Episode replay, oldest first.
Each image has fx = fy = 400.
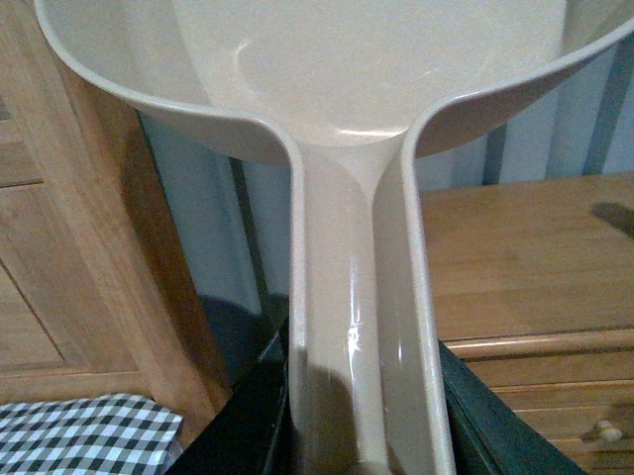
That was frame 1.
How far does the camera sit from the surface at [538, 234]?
59.7 centimetres
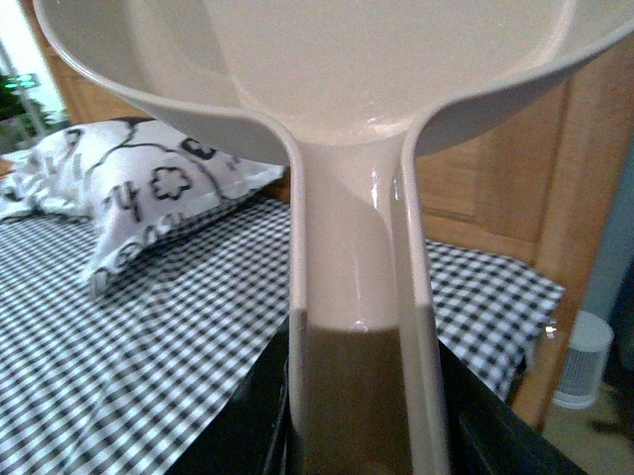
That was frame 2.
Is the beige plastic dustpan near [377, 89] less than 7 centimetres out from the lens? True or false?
false
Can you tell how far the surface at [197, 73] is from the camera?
17.8 centimetres
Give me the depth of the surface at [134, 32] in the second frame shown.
17.4 centimetres
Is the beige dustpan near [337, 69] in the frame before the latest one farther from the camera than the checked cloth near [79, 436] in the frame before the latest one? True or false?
false
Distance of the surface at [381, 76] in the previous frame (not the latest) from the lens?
16.9 centimetres
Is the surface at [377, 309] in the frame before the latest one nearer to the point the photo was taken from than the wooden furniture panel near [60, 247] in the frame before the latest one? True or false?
true
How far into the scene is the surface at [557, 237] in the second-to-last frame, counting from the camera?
58.3 centimetres
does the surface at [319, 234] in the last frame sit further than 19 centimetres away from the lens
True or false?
false
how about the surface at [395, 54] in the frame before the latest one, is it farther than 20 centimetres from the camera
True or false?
false
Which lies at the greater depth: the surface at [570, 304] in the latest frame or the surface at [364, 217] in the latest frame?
the surface at [570, 304] in the latest frame
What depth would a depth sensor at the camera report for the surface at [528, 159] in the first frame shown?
73.7 centimetres
